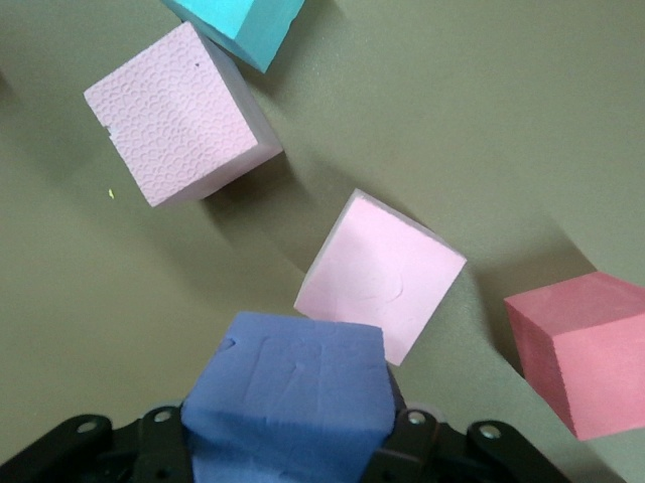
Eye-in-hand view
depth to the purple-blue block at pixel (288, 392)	0.12 metres
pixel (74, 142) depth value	0.24 metres
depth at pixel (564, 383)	0.19 metres
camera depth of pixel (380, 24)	0.22 metres
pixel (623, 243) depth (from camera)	0.23 metres
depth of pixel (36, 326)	0.27 metres
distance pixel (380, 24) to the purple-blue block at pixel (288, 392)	0.20 metres
